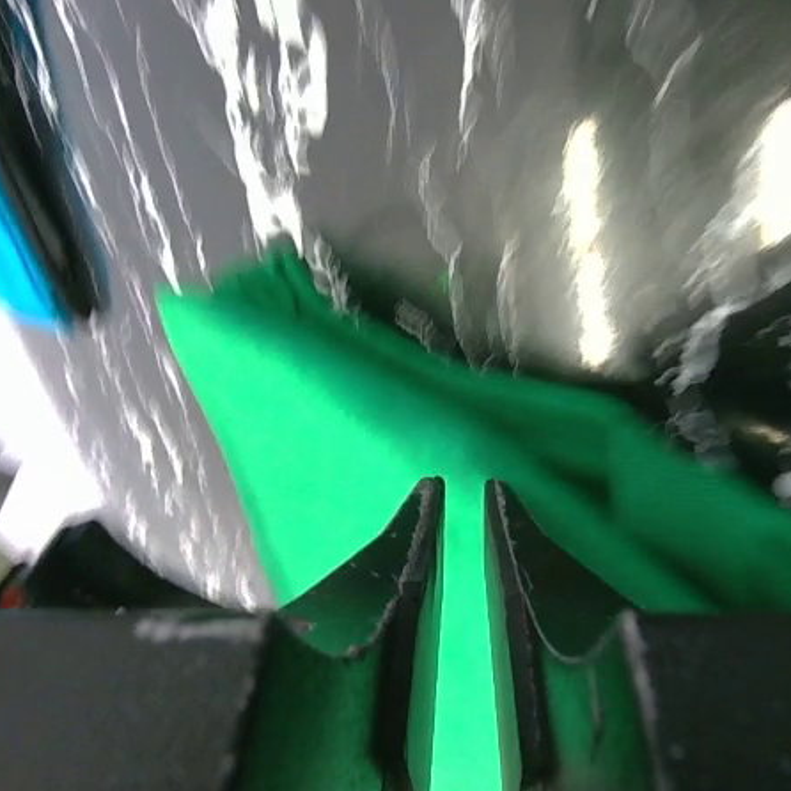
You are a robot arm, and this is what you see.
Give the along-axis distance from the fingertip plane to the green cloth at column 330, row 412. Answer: around 0.039m
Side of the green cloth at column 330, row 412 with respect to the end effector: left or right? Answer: left
